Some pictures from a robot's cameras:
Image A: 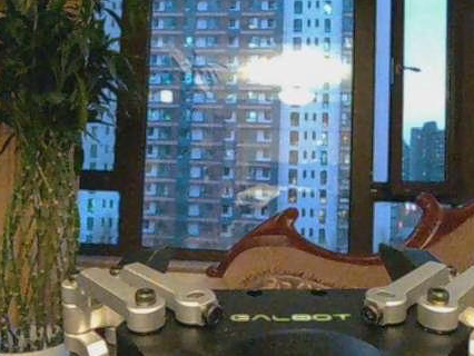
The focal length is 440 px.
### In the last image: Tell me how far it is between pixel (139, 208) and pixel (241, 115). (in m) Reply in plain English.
Roughly 0.81 metres.

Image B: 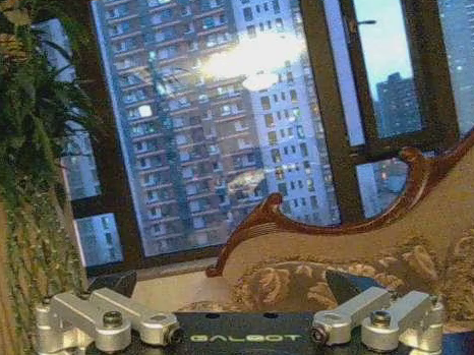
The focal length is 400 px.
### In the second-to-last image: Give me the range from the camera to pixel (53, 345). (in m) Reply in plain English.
Somewhere near 1.81 metres.

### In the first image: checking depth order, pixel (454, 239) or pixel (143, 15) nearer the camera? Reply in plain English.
Going with pixel (454, 239).

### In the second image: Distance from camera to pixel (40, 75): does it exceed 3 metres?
no

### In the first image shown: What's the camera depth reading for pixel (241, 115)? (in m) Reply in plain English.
The depth is 2.55 metres.

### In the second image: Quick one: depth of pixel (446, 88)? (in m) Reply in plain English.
Approximately 2.24 metres.

